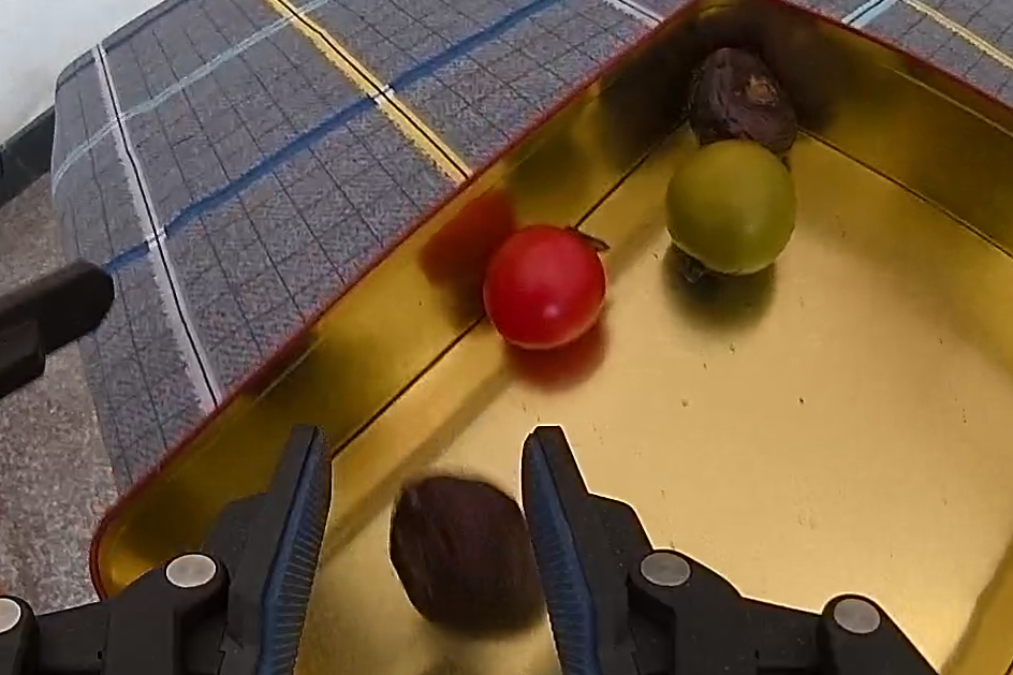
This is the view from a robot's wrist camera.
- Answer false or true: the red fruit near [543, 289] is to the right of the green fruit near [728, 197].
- False.
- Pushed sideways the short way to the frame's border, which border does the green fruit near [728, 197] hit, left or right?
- Right.
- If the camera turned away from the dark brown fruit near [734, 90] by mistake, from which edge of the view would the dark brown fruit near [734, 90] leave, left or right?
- Right.
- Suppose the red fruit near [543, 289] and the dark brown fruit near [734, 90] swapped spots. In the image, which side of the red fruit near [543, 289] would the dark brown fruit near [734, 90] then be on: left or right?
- Left.
